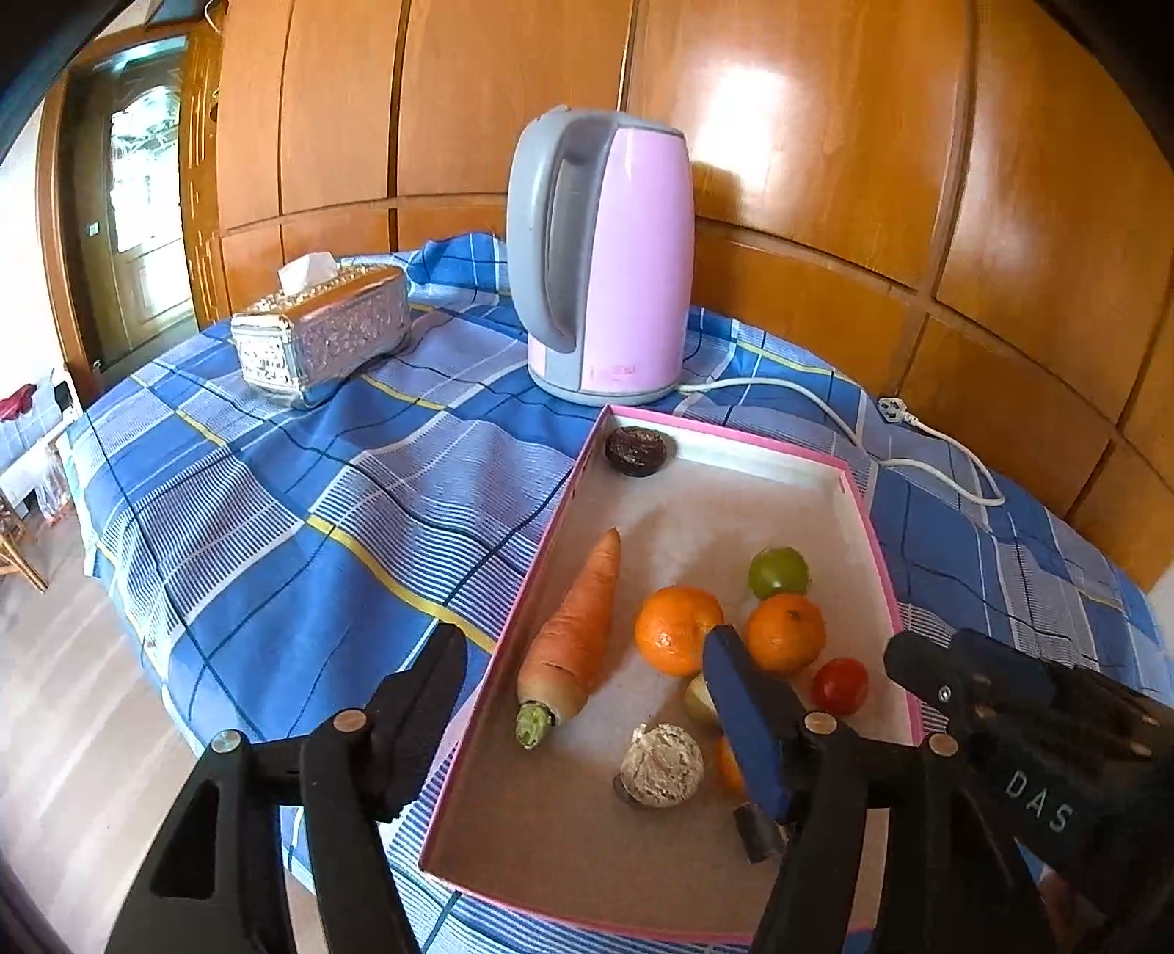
**Which side, left or right, should the arm veer to deliberately nudge the green fruit at (x=779, y=572)?**
right

**Of the statements the pink kettle is nearer or the carrot is nearer, regarding closeness to the lens, which one holds?**
the carrot is nearer

**Would a gripper moving from the carrot to the green fruit at (x=779, y=572) need to go rightward in the frame?**
yes

**If you pan a magnifier downward starting at the photo's top edge, which of the pink kettle or the carrot does it pass over first?**
the pink kettle

**A robot must accept the correct claim about distance to the camera. Which does it accept: the pink kettle is nearer or the carrot is nearer?**
the carrot is nearer

**Which would be easier to squeeze onto a nearly full shelf, the silver tissue box at (x=323, y=333) or the carrot?**
the carrot

